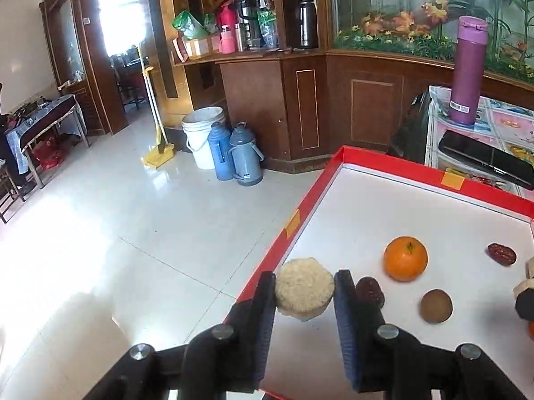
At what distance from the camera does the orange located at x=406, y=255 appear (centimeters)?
19.1
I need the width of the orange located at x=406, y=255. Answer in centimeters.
3.5
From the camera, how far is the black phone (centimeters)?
37.4
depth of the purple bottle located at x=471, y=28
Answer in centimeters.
35.3
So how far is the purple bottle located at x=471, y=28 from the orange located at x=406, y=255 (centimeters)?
45.5
